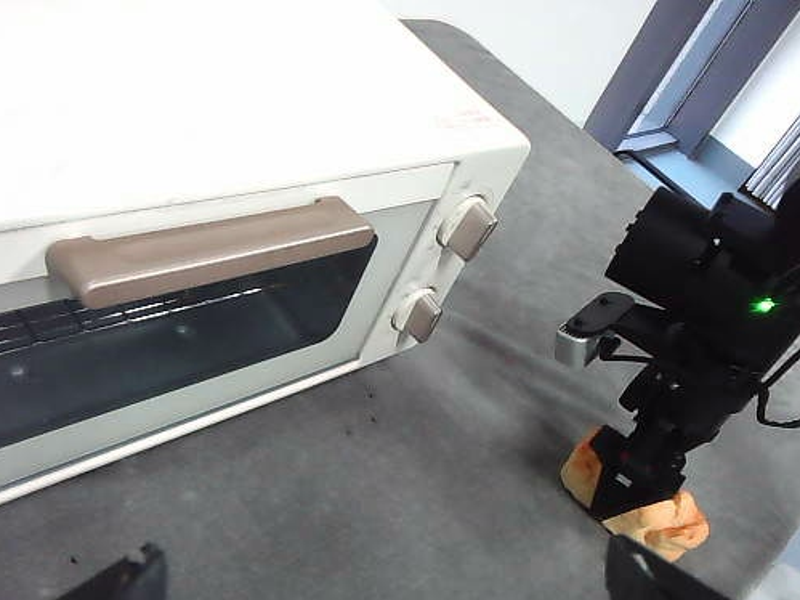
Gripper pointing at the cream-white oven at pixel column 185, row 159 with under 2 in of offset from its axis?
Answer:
nope
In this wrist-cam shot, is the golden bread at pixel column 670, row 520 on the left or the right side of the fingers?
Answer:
Measured against the claw, the golden bread at pixel column 670, row 520 lies right.
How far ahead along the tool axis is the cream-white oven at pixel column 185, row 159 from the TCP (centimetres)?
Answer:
The approach-axis offset between the TCP and the cream-white oven at pixel column 185, row 159 is 19.7 cm.
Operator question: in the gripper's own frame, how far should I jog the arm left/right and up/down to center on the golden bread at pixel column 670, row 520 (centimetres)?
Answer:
To center the golden bread at pixel column 670, row 520 on the tool axis, the gripper moves 19.2 cm to the right and 19.1 cm down.
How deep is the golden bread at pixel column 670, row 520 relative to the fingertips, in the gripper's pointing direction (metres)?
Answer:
Along the tool axis, the golden bread at pixel column 670, row 520 sits beyond the tool tip by 0.333 m.
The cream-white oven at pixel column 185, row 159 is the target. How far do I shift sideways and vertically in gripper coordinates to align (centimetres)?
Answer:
Aligning the claw with the cream-white oven at pixel column 185, row 159 in the gripper's own frame takes 8.2 cm to the left and 5.4 cm up.
